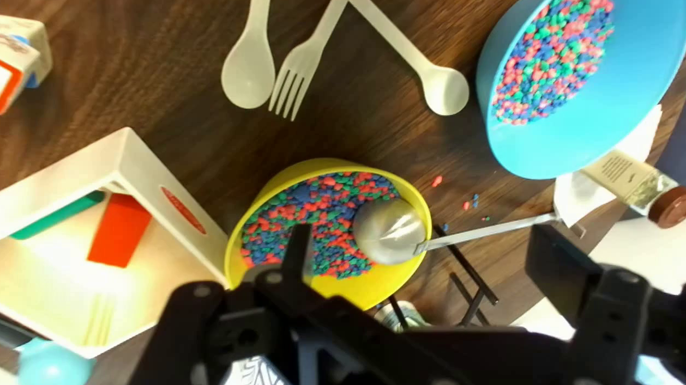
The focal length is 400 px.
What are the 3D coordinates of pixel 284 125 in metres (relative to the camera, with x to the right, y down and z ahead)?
(-0.047, -0.054, 0.323)

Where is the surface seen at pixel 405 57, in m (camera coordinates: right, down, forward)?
(0.049, -0.105, 0.309)

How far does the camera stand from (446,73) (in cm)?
33.0

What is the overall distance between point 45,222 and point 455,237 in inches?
12.96

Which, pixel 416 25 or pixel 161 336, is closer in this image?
pixel 161 336

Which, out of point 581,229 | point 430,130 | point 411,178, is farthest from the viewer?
point 581,229

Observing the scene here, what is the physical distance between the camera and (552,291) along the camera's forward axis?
140 mm

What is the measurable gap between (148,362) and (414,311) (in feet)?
1.62

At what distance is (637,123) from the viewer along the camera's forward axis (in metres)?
0.36

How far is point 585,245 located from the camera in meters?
0.57

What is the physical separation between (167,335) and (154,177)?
8.74 inches

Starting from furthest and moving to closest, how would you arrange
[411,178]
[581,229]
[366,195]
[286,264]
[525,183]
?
[581,229] → [525,183] → [411,178] → [366,195] → [286,264]

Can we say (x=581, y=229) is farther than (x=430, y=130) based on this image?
Yes

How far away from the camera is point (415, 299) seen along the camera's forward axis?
532 mm

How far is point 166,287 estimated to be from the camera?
0.35 meters

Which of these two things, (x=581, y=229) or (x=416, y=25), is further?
(x=581, y=229)

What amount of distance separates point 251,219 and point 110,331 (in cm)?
15.4

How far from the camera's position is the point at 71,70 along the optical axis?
25.7cm

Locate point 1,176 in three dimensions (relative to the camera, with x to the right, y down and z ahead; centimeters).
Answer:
(-24.0, -1.1, 28.2)

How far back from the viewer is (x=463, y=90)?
0.34 m

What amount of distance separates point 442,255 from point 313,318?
42.2 cm

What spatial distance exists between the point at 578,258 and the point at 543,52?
0.876 ft

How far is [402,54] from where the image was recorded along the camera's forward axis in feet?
1.00
